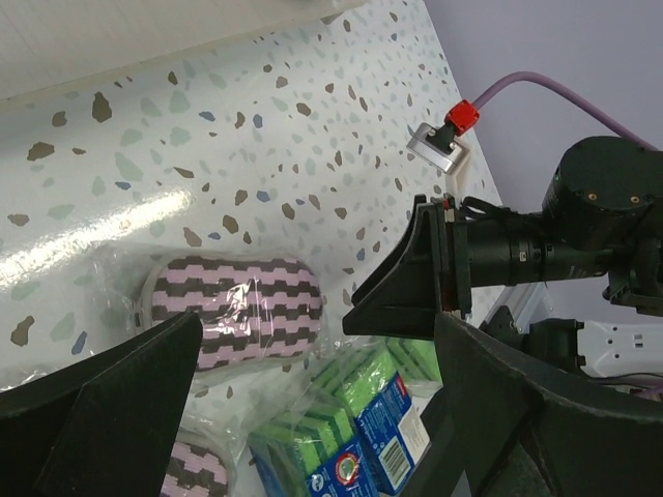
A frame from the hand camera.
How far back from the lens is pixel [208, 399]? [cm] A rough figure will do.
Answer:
34 cm.
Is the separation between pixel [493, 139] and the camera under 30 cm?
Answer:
No.
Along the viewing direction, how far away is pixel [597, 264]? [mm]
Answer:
297 mm.
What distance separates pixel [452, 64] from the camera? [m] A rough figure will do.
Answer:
0.75 m.
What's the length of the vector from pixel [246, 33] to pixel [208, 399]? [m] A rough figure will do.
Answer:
0.31 m.
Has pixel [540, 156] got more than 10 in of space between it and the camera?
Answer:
Yes.
